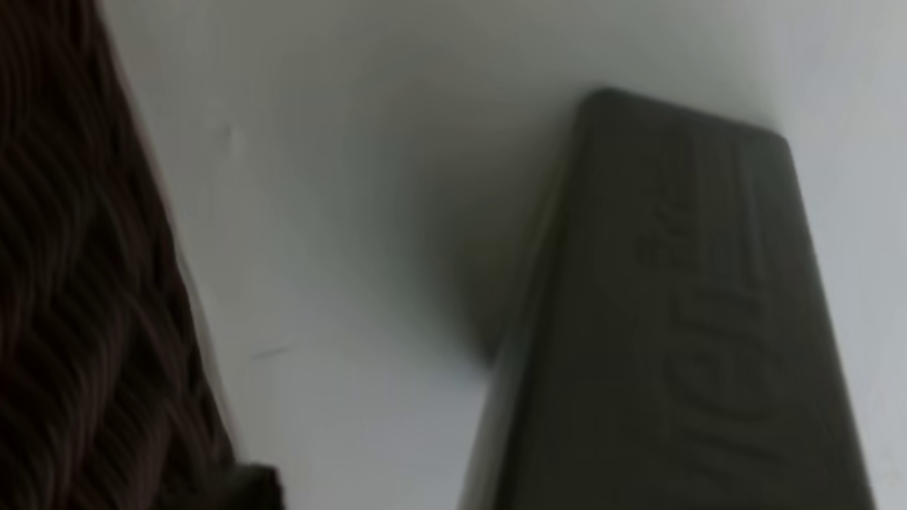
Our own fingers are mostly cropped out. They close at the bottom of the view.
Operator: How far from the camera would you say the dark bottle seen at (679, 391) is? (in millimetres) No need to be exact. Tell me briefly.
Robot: About 104 mm from the camera.
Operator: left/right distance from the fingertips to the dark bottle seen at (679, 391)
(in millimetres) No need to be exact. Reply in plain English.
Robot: For the dark bottle seen at (679, 391): 6 mm to the right.
